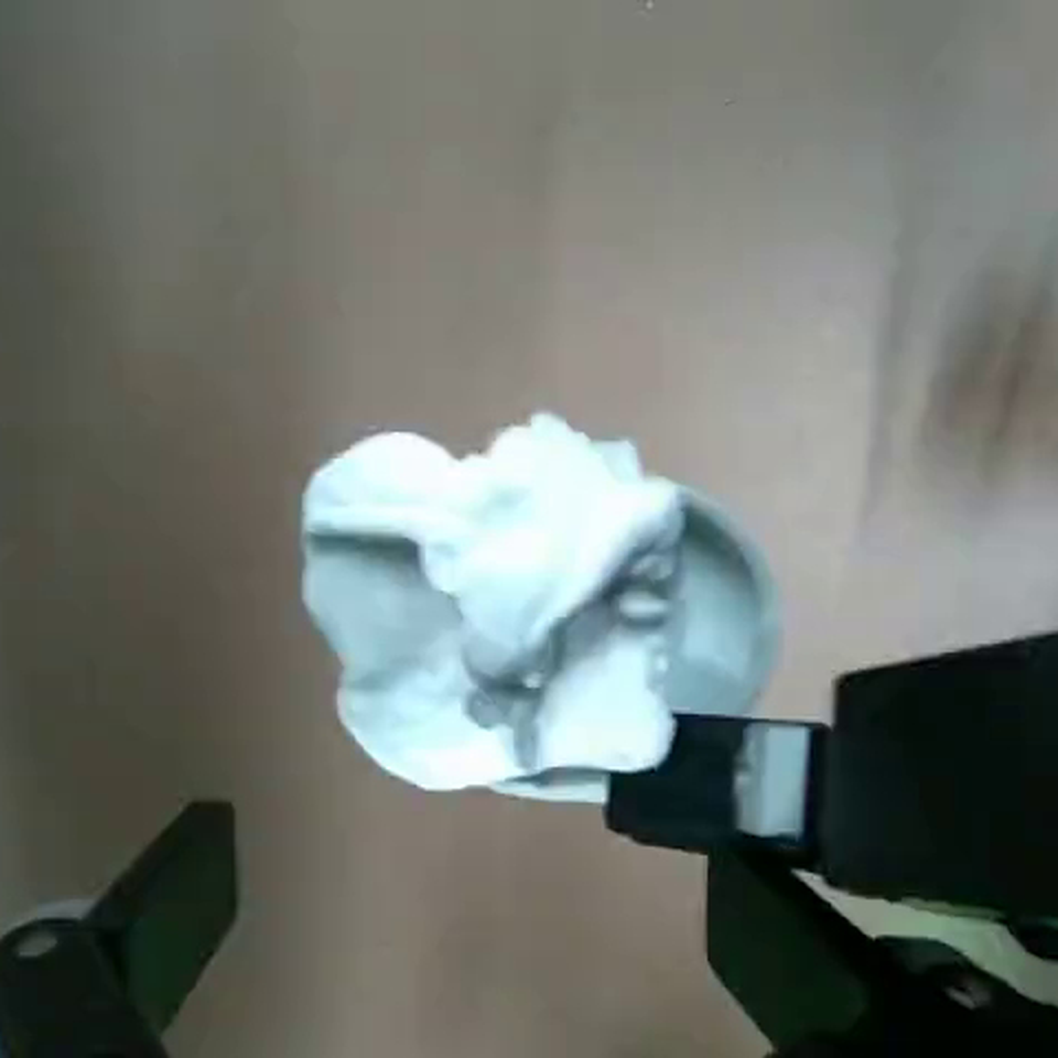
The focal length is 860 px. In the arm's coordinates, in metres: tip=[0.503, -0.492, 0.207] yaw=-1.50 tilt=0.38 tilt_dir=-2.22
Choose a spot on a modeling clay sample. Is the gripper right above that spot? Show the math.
Modeling clay sample: pixel (499, 580)
Going straight down, the gripper lands at: (371, 488)
Error right in the image ≈ 0.000 m
Error up in the image ≈ 0.053 m, after correcting for the viewing angle (in raw pixels, the point is below the landing spot)
Image right, in the arm's axes = (cos(yaw), sin(yaw)) = (cos(-1.50), sin(-1.50)) = (0.071, -0.997)
Image up, in the arm's axes = (-sin(yaw), cos(yaw)) = (0.997, 0.071)
Move = error right × image right + error up × image up = 0.000 × (0.071, -0.997) + 0.053 × (0.997, 0.071) = (0.053, 0.004) m
Target = tip + move = (0.503, -0.492) + (0.053, 0.004) = (0.556, -0.488) m
Length of the move = √(0.053² + 0.004²) = 0.053 m
Lined up (within 0.02 m)? 0.053 ≥ 0.02, so no
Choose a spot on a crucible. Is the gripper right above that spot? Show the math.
Crucible: pixel (713, 607)
Going straight down, the gripper lands at: (371, 488)
Error right in the image ≈ 0.041 m
Error up in the image ≈ 0.038 m, after correcting for the viewing angle (in raw pixels, the point is below the landing spot)
Image right, in the arm's axes = (cos(yaw), sin(yaw)) = (cos(-1.50), sin(-1.50)) = (0.071, -0.997)
Image up, in the arm's axes = (-sin(yaw), cos(yaw)) = (0.997, 0.071)
Move = error right × image right + error up × image up = 0.041 × (0.071, -0.997) + 0.038 × (0.997, 0.071) = (0.041, -0.038) m
Target = tip + move = (0.503, -0.492) + (0.041, -0.038) = (0.544, -0.530) m
Length of the move = √(0.041² + (-0.038)²) = 0.056 m
Lined up (within 0.02 m)? 0.056 ≥ 0.02, so no
